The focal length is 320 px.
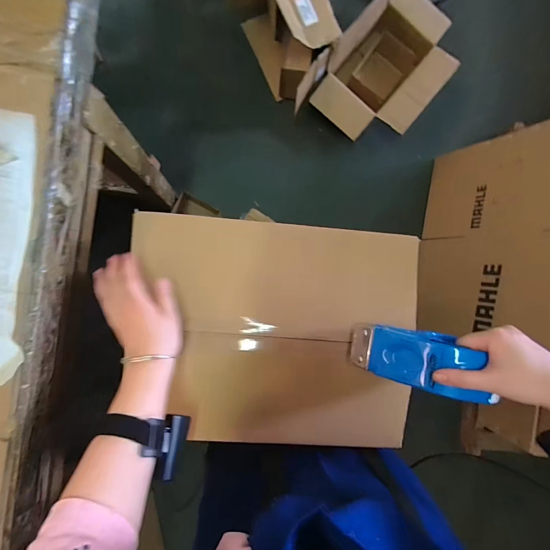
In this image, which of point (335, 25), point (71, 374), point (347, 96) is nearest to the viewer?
point (71, 374)

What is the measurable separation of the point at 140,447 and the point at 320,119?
3.515 feet

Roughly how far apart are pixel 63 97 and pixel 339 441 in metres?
0.580

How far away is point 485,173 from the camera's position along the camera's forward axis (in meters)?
0.969

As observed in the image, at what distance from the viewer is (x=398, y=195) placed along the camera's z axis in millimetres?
1129

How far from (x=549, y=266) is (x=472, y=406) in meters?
0.560

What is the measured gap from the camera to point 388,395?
470mm

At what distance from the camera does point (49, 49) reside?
0.353 m

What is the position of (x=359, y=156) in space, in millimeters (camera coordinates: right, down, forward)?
(278, -390, 1077)

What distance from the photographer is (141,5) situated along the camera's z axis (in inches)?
42.54

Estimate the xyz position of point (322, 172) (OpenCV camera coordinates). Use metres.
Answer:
(0.161, -0.352, 1.120)

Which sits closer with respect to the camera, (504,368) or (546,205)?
(504,368)

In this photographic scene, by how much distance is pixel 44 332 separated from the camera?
14.40 inches

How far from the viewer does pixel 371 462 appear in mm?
429

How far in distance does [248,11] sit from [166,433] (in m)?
1.255

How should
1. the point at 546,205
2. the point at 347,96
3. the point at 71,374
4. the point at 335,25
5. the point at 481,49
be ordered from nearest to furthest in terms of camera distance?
1. the point at 71,374
2. the point at 546,205
3. the point at 335,25
4. the point at 347,96
5. the point at 481,49

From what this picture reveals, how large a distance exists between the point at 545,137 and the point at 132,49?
1250mm

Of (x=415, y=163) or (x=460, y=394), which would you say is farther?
(x=415, y=163)

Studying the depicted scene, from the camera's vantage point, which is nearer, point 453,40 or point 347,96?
point 347,96

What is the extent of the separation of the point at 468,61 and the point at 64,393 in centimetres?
157.0

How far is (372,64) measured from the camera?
108.5 cm

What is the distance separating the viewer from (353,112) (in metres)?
1.032

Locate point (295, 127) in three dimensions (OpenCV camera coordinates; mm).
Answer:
(67, -499, 1105)
